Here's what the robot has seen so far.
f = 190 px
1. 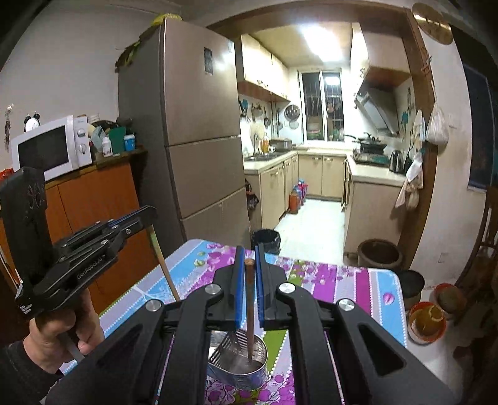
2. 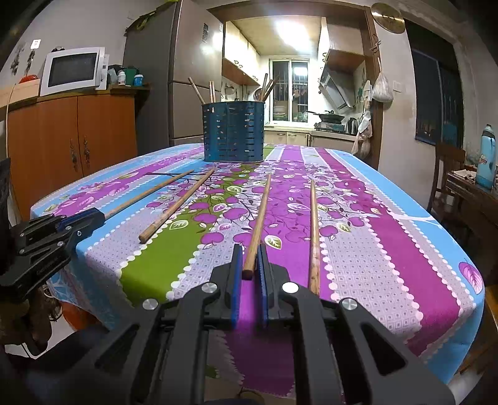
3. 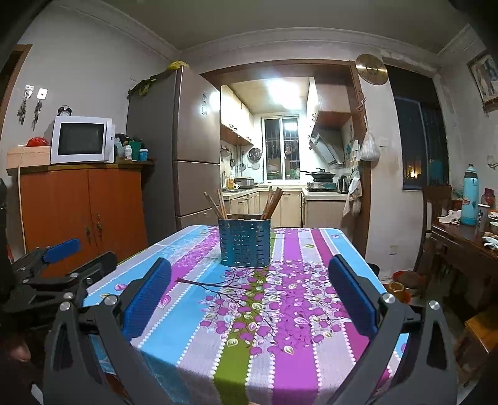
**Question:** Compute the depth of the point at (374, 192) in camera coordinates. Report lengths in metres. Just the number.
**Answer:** 1.39

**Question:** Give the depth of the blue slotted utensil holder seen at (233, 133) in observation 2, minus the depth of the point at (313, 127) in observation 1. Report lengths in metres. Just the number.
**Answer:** -2.67

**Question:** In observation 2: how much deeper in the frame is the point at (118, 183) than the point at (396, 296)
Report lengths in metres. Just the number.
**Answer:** 0.22

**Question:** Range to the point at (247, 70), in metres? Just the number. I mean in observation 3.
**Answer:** 1.54

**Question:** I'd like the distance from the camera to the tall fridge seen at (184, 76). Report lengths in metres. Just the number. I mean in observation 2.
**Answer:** 0.90

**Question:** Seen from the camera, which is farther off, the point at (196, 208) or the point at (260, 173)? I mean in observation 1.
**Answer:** point at (260, 173)

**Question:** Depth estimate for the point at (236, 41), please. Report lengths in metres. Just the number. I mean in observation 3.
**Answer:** 1.42

